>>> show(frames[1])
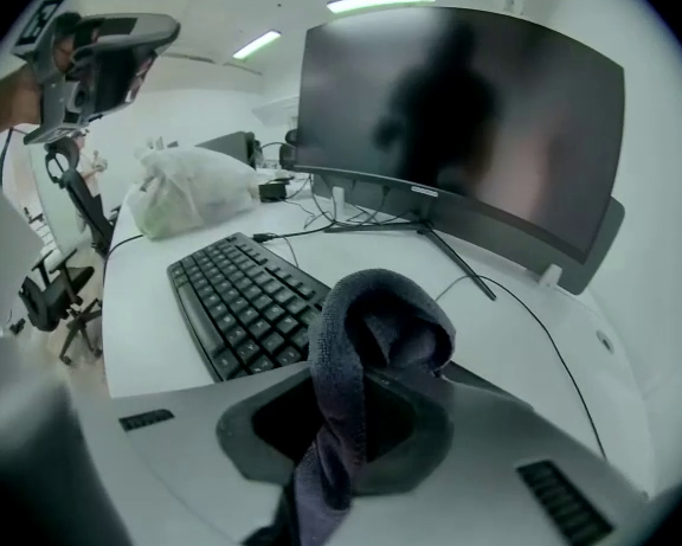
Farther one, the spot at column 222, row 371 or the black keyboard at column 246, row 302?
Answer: the black keyboard at column 246, row 302
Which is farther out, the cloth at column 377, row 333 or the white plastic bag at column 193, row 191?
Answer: the white plastic bag
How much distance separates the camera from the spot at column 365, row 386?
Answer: 8.1 cm
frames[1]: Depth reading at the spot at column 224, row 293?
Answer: 17.1 cm
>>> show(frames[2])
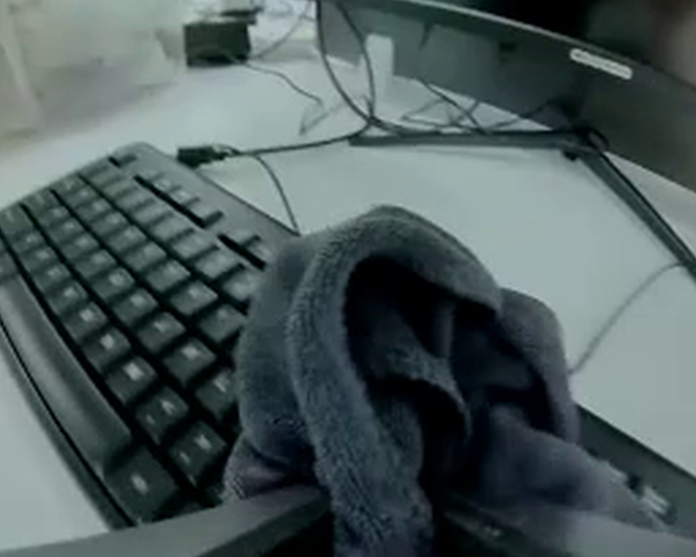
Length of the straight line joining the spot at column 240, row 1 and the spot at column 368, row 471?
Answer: 70.6 cm
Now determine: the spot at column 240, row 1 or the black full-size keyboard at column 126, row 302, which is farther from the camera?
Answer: the spot at column 240, row 1
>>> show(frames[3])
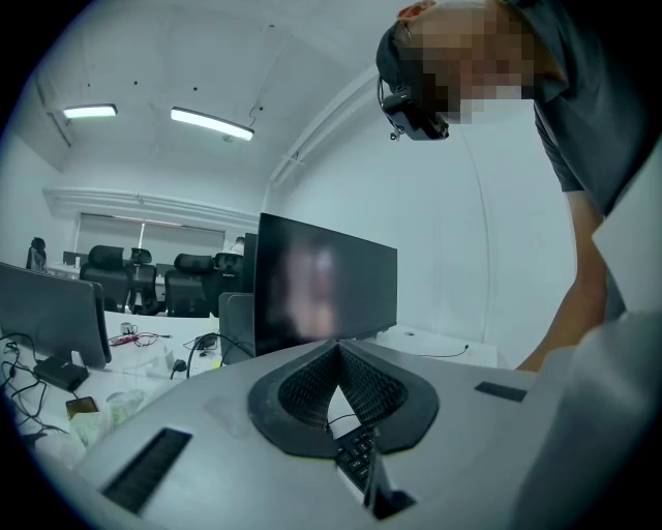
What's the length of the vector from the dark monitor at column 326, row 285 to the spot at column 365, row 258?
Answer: 19.6 cm
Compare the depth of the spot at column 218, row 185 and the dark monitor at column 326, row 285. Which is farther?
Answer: the spot at column 218, row 185
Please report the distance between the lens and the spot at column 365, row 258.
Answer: 55.4 cm
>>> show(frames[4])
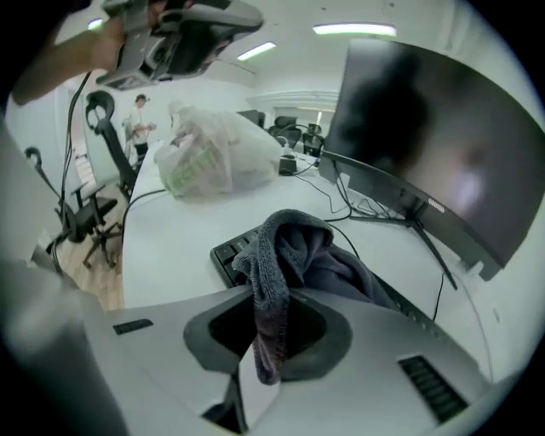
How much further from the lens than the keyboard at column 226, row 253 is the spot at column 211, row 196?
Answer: 13.1 cm
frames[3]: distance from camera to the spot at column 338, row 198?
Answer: 173.5 cm
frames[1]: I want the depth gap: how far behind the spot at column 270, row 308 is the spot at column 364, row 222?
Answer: 25.2 cm
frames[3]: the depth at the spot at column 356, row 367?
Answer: 8.4 cm
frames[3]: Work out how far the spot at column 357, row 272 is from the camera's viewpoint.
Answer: 52.3 cm
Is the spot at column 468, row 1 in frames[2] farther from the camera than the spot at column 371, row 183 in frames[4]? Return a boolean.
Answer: false
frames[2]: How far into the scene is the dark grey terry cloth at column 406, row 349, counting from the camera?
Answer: 9.3 cm
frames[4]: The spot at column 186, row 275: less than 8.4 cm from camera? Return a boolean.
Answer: false
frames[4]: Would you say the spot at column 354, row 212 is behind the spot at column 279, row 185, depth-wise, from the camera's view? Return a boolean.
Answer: false
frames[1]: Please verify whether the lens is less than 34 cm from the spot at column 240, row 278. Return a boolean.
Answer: true
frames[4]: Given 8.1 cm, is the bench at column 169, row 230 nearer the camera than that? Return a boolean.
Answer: false
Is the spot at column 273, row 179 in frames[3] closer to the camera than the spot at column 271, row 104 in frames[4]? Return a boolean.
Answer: true
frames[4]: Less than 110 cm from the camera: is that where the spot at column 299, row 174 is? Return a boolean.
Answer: true
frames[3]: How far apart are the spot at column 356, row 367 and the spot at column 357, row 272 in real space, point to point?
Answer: 44.5 cm
